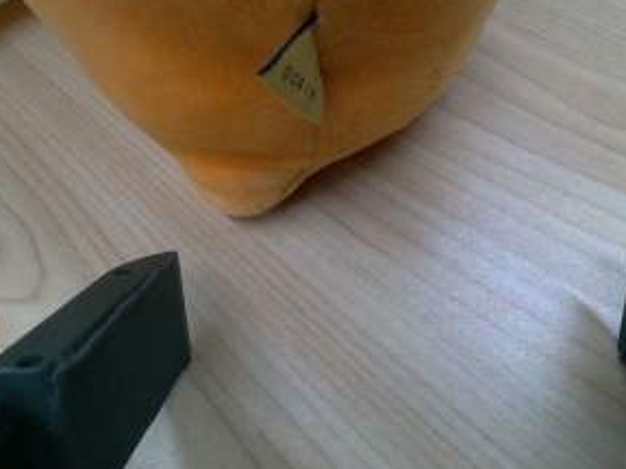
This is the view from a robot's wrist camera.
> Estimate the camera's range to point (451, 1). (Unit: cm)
around 6.9 centimetres
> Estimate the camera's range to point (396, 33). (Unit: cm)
around 7.1 centimetres
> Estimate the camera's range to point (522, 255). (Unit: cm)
around 10.7 centimetres
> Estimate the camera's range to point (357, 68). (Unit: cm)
around 7.6 centimetres
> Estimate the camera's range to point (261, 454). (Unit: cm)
around 9.3 centimetres
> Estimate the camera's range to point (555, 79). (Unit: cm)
around 13.0 centimetres
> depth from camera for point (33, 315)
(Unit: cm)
around 11.1 centimetres
